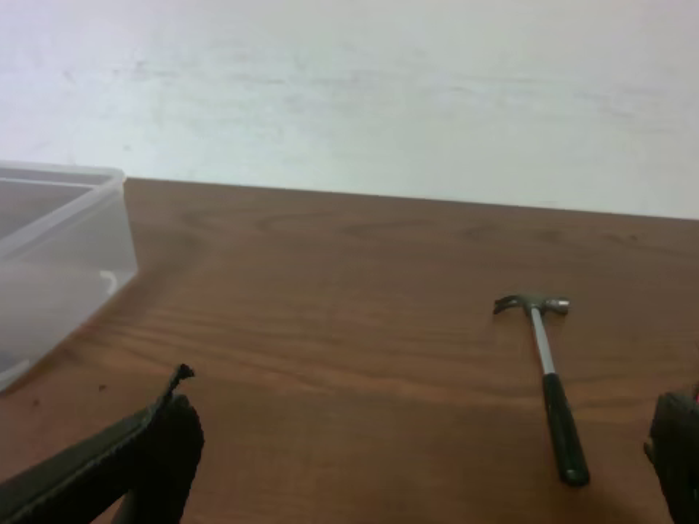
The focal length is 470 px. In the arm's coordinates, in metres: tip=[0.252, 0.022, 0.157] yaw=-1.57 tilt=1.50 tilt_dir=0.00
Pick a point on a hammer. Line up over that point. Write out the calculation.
Hammer: pixel (536, 304)
Spot straight below the gripper: below the image
Gap right in the image ≈ 0.099 m
Gap up in the image ≈ 0.277 m
Image right, in the arm's axes = (cos(yaw), sin(yaw)) = (cos(-1.57), sin(-1.57)) = (0.001, -1.000)
Image up, in the arm's axes = (-sin(yaw), cos(yaw)) = (1.000, 0.001)
Move = gap right * image right + gap up * image up = 0.099 * (0.001, -1.000) + 0.277 * (1.000, 0.001) = (0.277, -0.099) m
Target = tip + move = (0.252, 0.022) + (0.277, -0.099) = (0.529, -0.077) m
Distance to move = sqrt(0.277^2 + (-0.099)^2) = 0.294 m
Lined up before the move (within 0.02 m)? 0.294 >= 0.02, so no
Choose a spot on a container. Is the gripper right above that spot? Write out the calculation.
Container: pixel (48, 261)
Spot straight below the gripper: below the image
Gap right in the image ≈ -0.263 m
Gap up in the image ≈ 0.217 m
Image right, in the arm's axes = (cos(yaw), sin(yaw)) = (cos(-1.57), sin(-1.57)) = (0.001, -1.000)
Image up, in the arm's axes = (-sin(yaw), cos(yaw)) = (1.000, 0.001)
Move = gap right * image right + gap up * image up = -0.263 * (0.001, -1.000) + 0.217 * (1.000, 0.001) = (0.217, 0.263) m
Target = tip + move = (0.252, 0.022) + (0.217, 0.263) = (0.469, 0.285) m
Distance to move = sqrt(0.217^2 + 0.263^2) = 0.341 m
Lined up (within 0.02 m)? 0.341 >= 0.02, so no
